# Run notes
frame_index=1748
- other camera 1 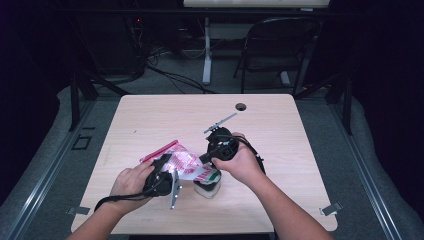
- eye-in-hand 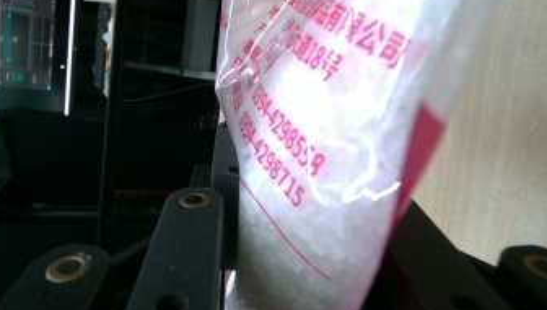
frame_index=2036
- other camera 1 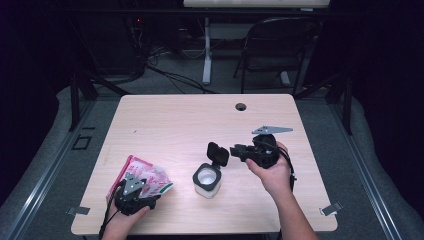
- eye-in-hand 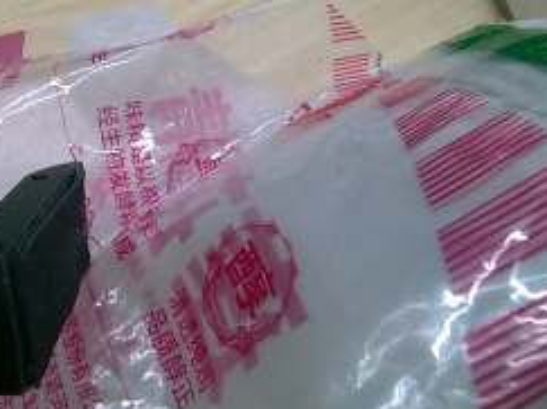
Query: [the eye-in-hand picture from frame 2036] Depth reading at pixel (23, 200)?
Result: 0.079 meters
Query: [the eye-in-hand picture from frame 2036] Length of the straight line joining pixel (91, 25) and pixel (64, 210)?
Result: 0.120 meters
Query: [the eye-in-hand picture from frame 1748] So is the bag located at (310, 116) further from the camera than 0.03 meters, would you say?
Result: yes
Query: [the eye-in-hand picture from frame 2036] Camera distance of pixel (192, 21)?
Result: 0.181 meters
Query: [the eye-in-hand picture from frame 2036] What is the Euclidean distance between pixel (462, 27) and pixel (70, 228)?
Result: 0.165 meters
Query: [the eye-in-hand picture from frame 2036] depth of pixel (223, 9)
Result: 0.184 meters
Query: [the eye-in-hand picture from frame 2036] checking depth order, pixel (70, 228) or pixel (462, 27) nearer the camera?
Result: pixel (70, 228)
